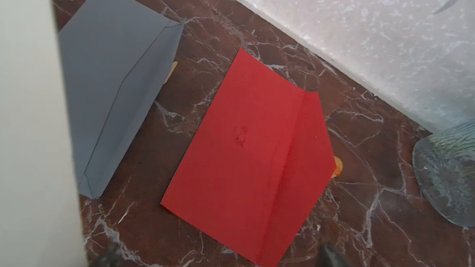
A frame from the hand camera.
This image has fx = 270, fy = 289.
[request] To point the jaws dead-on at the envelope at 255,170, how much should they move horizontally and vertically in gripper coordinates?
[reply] right by 4.0cm, down by 11.7cm
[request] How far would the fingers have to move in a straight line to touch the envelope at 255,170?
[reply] 21.8cm
